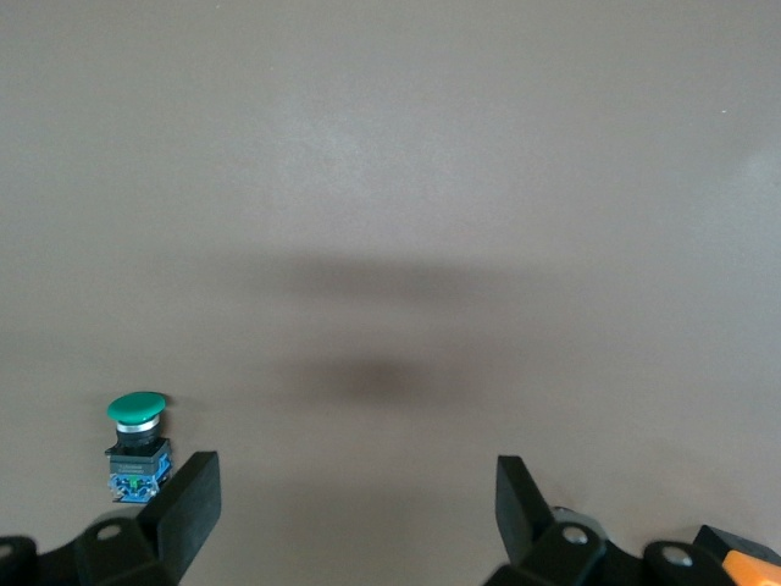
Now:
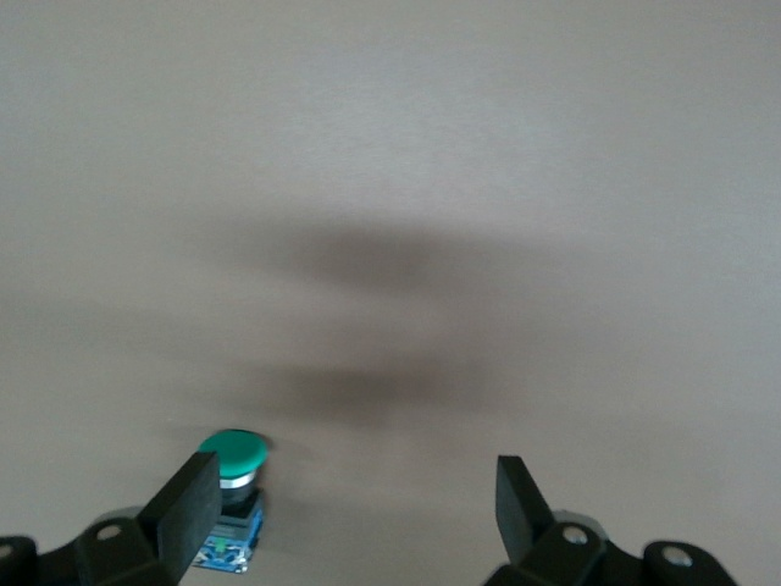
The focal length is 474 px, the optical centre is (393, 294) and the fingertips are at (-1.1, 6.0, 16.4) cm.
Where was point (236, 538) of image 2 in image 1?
[145, 474]
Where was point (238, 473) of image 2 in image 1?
[139, 420]
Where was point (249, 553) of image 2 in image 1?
[158, 487]
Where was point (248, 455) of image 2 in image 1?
[146, 407]
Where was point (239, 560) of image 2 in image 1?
[150, 493]
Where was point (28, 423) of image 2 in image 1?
out of view
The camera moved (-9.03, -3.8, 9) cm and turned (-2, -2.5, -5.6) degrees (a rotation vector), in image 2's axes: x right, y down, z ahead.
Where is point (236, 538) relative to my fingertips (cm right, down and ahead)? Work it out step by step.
Match in image 1: (145, 474)
Lens distortion: small
Without the rotation = (145, 474) rotated by (2, 2.5, 5.6) degrees = (159, 429)
Disparity in y = 429 - 538 = -109 px
Pixels from centre = 429 - 294 = 135 px
Depth = (focal length × move down - pixels from centre × move ahead) / disparity = (474 × (-3.8) - 135 × 9) / (-109) = (-1801.2 - 1215) / (-109) = -3016.2 / (-109) = 27.7 cm
Right of the camera ≈ -9.3 cm
Down from the camera ≈ 14.4 cm
Offset = (right, down, depth) - fingertips = (-9.3, 14.4, 27.7) - (-1.1, 6.0, 16.4) = (-8.2, 8.4, 11.3) cm
Between the fingers? no
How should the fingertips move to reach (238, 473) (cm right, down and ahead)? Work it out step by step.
Match in image 1: (139, 420)
Lens distortion: small
Without the rotation = (139, 420) rotated by (2, 2.5, 5.6) degrees = (157, 376)
Disparity in y = 376 - 473 = -97 px
Pixels from centre = 376 - 294 = 82 px
Depth = (focal length × move down - pixels from centre × move ahead) / disparity = (474 × (-3.8) - 82 × 9) / (-97) = (-1801.2 - 738) / (-97) = -2539.2 / (-97) = 26.2 cm
Right of the camera = (x - centre x) × depth / focal length = (238 - 393) × 26.2 / 474 = -8.6 cm
Down from the camera = (y - centre y) × depth / focal length = (473 - 294) × 26.2 / 474 = 9.9 cm
Offset = (right, down, depth) - fingertips = (-8.6, 9.9, 26.2) - (-1.1, 6.0, 16.4) = (-7.5, 3.9, 9.8) cm
Between the fingers? no
